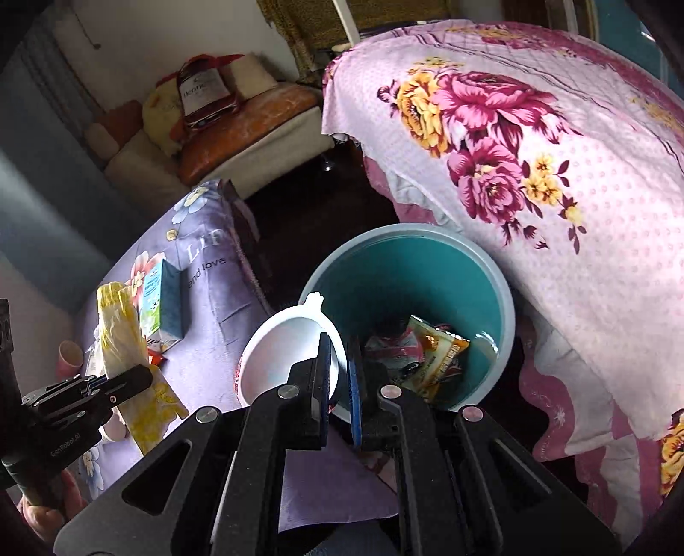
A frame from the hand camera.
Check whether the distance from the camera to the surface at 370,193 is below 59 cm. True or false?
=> False.
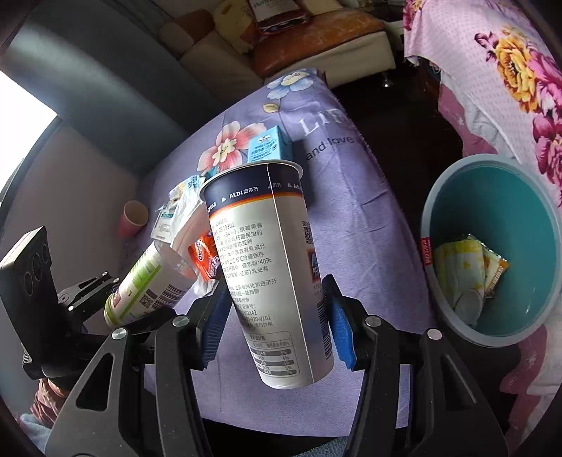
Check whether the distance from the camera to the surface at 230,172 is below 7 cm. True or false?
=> False.
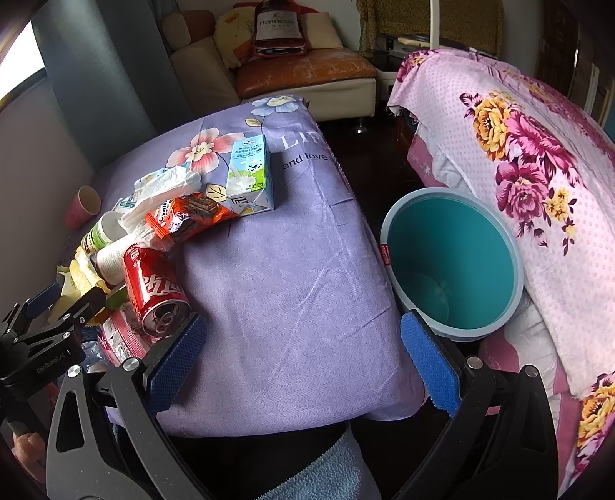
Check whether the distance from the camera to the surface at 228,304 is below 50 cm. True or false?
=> True.
